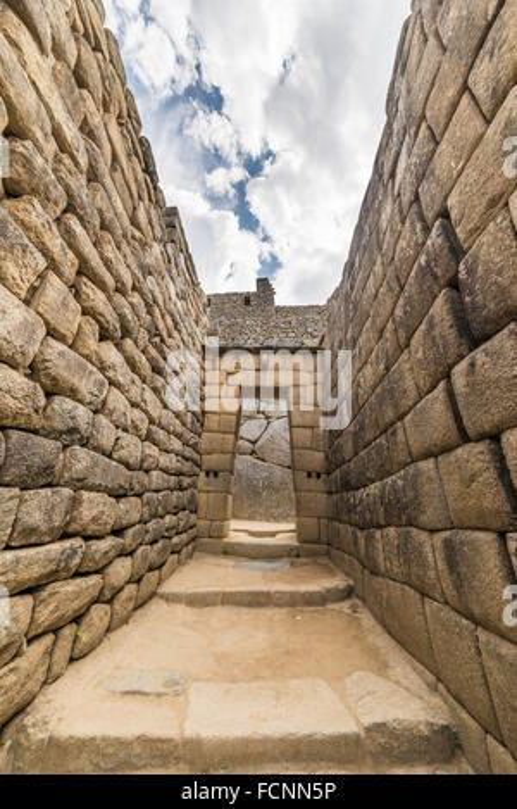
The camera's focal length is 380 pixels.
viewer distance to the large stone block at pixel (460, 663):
144.6 centimetres
